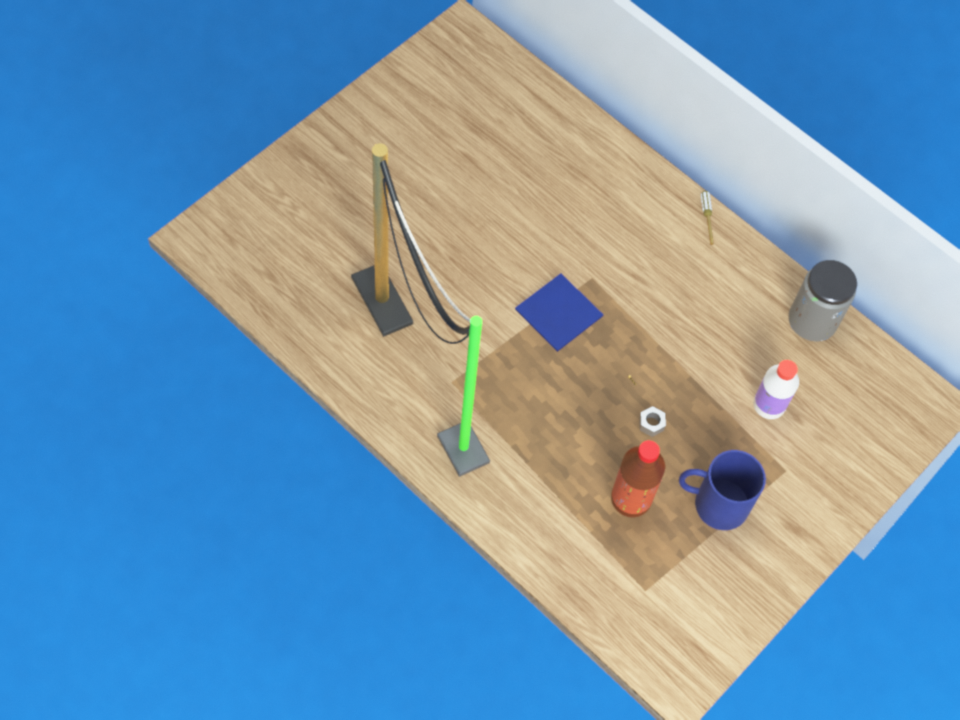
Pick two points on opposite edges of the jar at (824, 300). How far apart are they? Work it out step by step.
Physical span ≈ 7.9 cm
Edges: (800, 289), (845, 311)
Apparent span = √((845 − 800)² + (311 − 289)²) = 50 px
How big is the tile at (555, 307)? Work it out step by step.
Physical span ≈ 10.3 cm
Edges: (538, 290), (580, 333)
Apparent span = √((580 − 538)² + (333 − 290)²) = 60 px
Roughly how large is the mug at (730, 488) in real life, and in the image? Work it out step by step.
Physical span ≈ 12.0 cm
Edges: (695, 506), (764, 472)
Apparent span = √((764 − 695)² + (506 − 472)²) = 77 px
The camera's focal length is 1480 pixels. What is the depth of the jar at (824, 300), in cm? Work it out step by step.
Depth = focal length × physical span / apparent span = 1480 × 7.9 / 50 = 233.8 cm
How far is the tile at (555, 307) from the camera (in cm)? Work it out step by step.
Depth = focal length × physical span / apparent span = 1480 × 10.3 / 60 = 254.1 cm
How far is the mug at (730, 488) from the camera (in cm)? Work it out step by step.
Depth = focal length × physical span / apparent span = 1480 × 12.0 / 77 = 230.6 cm
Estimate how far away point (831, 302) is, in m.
2.367
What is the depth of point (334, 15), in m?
3.776
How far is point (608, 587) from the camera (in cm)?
226.7
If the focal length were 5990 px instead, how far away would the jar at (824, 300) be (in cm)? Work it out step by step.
Depth = focal length × physical span / apparent span = 5990 × 7.9 / 50 = 946.4 cm
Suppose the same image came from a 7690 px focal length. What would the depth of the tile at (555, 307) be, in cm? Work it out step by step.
Depth = focal length × physical span / apparent span = 7690 × 10.3 / 60 = 1320.1 cm
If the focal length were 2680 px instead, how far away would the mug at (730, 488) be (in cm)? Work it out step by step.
Depth = focal length × physical span / apparent span = 2680 × 12.0 / 77 = 417.7 cm
